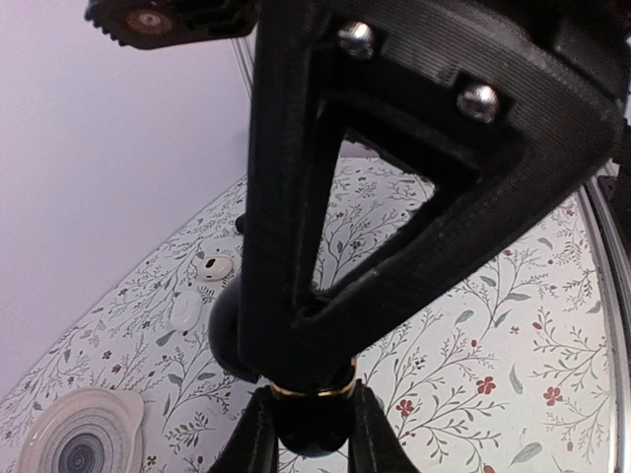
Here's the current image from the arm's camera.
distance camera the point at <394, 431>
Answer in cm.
23.6
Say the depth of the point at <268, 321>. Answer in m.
0.065
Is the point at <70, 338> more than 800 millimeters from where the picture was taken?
No
